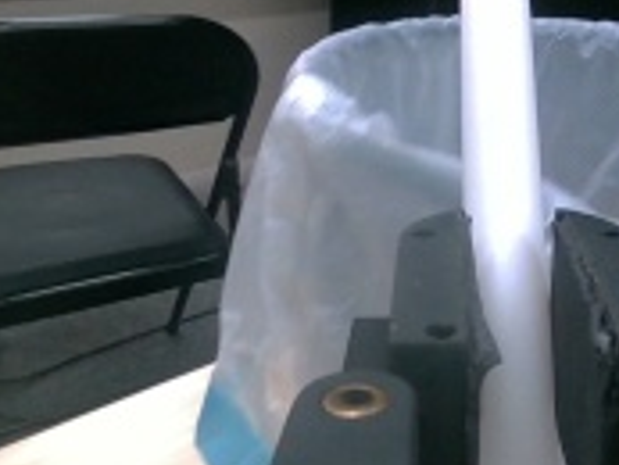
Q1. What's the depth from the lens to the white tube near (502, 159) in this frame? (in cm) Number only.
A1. 11.9

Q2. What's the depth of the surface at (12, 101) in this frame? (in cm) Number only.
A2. 96.0

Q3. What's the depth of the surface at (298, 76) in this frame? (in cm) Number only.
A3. 25.9

